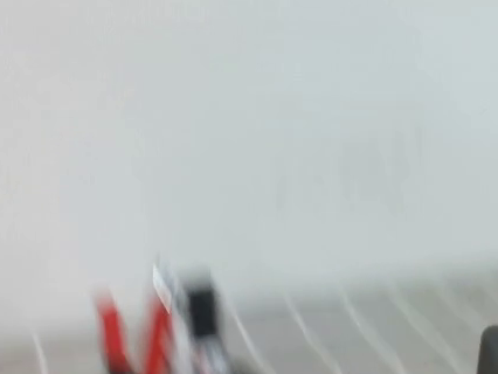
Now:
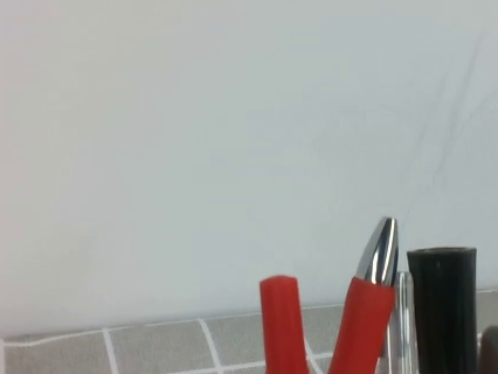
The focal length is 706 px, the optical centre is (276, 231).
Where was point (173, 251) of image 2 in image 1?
[88, 285]
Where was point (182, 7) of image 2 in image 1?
[83, 123]
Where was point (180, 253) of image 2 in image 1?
[93, 285]
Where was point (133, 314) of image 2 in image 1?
[61, 331]
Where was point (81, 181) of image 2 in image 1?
[17, 239]
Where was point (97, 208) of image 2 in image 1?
[30, 257]
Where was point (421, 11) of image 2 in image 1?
[252, 116]
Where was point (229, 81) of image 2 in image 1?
[120, 168]
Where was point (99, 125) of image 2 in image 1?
[29, 201]
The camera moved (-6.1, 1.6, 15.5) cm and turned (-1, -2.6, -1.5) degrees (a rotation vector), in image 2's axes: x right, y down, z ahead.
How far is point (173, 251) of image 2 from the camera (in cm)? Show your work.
Match in image 1: (88, 285)
Lens distortion: small
Without the rotation = (88, 285) rotated by (1, 2.6, 1.5) degrees = (121, 268)
Parallax in x = 121 − 173 = -52 px
Pixels from centre = 121 − 276 = -155 px
Depth = (focal length × move right − pixels from centre × move ahead) ÷ parallax = (706 × (-6.1) − (-155) × 15.5) ÷ (-52) = (-4306.6 − (-2402.5)) ÷ (-52) = -1904.1 ÷ (-52) = 36.6 cm
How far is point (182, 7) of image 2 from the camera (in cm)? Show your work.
Match in image 1: (83, 123)
Lens distortion: small
Without the rotation = (83, 123) rotated by (1, 2.6, 1.5) degrees = (120, 107)
Parallax in y = 107 − 7 = 100 px
Pixels from centre = 107 − 231 = -124 px
Depth = (focal length × move down − pixels from centre × move ahead) ÷ parallax = (706 × 1.6 − (-124) × 15.5) ÷ 100 = (1129.6 − (-1922)) ÷ 100 = 3051.6 ÷ 100 = 30.5 cm
